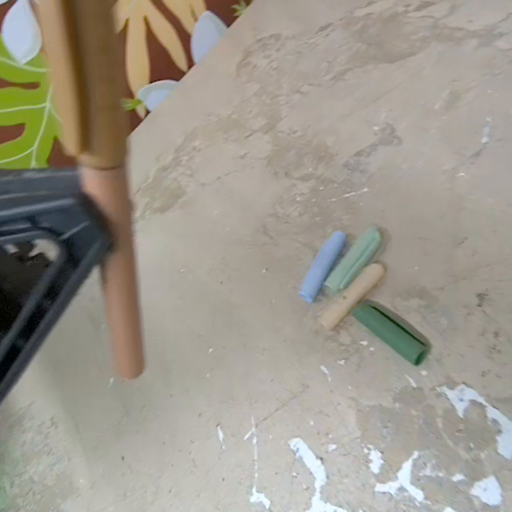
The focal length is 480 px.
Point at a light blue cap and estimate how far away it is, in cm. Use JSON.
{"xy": [322, 265], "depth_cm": 36.8}
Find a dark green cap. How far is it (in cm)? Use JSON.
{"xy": [392, 334], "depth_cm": 31.4}
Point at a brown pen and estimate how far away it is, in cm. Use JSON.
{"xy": [117, 264], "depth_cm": 13.6}
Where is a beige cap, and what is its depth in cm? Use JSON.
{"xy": [353, 295], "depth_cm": 34.2}
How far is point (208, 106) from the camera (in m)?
0.583
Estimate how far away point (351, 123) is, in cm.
45.0
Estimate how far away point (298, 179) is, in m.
0.444
